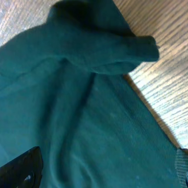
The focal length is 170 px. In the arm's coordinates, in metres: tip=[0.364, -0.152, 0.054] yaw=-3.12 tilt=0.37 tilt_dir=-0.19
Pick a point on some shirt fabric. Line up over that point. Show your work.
Shirt fabric: pixel (78, 115)
Where the gripper would land: (138, 109)
Offset right in the image ≈ -0.064 m
Offset up in the image ≈ -0.017 m
Image right, in the arm's axes = (cos(yaw), sin(yaw)) = (cos(-3.12), sin(-3.12)) = (-1.000, -0.022)
Image up, in the arm's axes = (-sin(yaw), cos(yaw)) = (0.022, -1.000)
Move = offset right × image right + offset up × image up = -0.064 × (-1.000, -0.022) + (-0.017) × (0.022, -1.000) = (0.064, 0.018) m
Target = tip + move = (0.364, -0.152) + (0.064, 0.018) = (0.428, -0.134) m
Length of the move = √(0.064² + 0.018²) = 0.066 m
Lined up before the move (within 0.02 m)? 0.066 ≥ 0.02, so no
